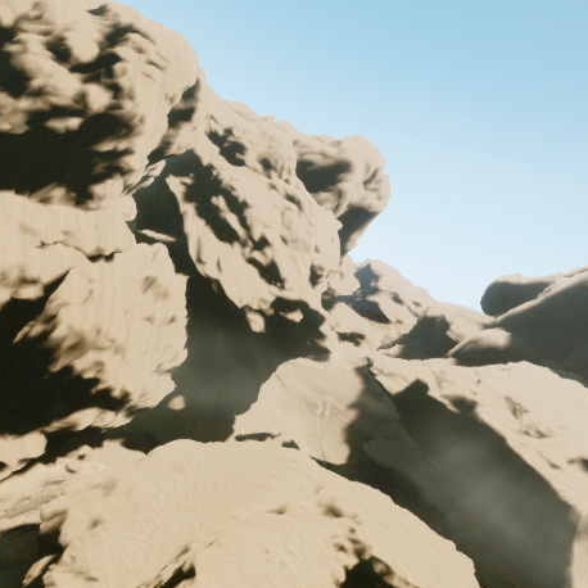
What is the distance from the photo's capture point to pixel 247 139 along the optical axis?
2529 inches

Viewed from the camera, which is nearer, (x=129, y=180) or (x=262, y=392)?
(x=129, y=180)

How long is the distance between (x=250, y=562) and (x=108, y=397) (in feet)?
80.4

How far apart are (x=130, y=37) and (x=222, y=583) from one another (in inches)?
1523

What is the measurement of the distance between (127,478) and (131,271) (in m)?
16.5

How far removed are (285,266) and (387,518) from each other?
107ft

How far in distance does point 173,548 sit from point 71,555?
468 centimetres

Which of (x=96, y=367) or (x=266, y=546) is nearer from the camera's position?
(x=266, y=546)

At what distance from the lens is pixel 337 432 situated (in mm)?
70384

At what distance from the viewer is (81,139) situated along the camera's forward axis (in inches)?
1274

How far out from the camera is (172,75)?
36577mm

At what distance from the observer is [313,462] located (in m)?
30.4

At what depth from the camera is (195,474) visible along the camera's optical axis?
93.6ft

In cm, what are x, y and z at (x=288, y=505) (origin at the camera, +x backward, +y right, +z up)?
(-2392, -27, -1192)

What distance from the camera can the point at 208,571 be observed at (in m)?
15.9

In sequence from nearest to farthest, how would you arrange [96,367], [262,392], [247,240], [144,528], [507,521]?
[144,528] < [96,367] < [507,521] < [247,240] < [262,392]

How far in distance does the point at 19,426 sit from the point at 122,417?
364 inches

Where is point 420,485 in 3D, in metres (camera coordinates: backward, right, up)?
(-52.32, 16.10, -24.19)

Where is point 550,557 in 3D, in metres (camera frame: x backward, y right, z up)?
(-35.76, 22.44, -22.99)

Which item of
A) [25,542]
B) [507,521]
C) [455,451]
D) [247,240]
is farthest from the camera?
[247,240]

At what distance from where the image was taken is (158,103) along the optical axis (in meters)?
36.1

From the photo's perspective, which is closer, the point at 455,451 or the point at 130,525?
the point at 130,525

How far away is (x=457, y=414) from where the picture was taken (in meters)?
47.9
